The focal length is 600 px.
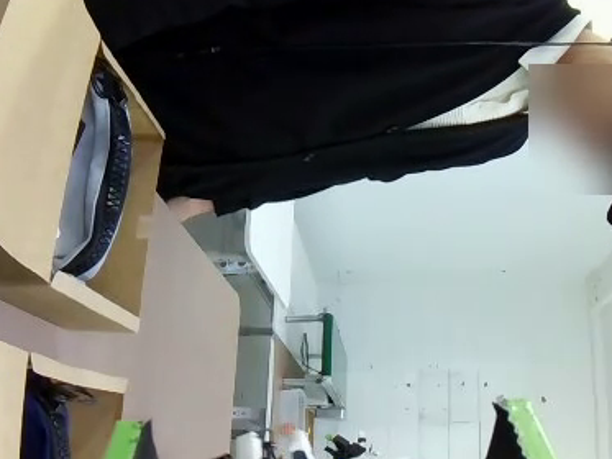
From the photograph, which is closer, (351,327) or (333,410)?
(333,410)

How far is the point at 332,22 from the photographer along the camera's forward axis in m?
0.699

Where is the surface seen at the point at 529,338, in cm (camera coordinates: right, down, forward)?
(146.5, 69.7, 366.6)

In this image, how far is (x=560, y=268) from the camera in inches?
147.96

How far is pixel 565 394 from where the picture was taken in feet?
11.298

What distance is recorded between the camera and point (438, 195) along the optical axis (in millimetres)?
3354

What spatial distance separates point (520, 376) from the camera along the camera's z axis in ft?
11.687

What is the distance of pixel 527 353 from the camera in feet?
11.886

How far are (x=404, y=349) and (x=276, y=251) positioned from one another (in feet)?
7.247

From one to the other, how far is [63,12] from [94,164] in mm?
165

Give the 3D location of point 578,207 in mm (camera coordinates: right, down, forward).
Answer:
(1584, -147, 3224)

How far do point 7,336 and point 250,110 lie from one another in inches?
16.89

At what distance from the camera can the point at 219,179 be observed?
875 mm

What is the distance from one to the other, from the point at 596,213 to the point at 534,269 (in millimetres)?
697

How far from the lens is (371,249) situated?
12.861ft

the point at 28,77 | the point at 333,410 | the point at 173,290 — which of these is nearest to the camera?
the point at 28,77

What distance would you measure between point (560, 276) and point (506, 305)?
452 millimetres

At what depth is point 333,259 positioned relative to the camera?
404.7cm

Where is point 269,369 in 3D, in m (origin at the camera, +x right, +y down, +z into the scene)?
(-0.132, 0.513, 2.137)

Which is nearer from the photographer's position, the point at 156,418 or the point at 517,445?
the point at 517,445

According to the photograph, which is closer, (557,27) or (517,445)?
(517,445)

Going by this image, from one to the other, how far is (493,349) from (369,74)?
3.311 meters

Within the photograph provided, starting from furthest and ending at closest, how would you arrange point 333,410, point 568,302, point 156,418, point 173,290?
point 568,302, point 333,410, point 173,290, point 156,418
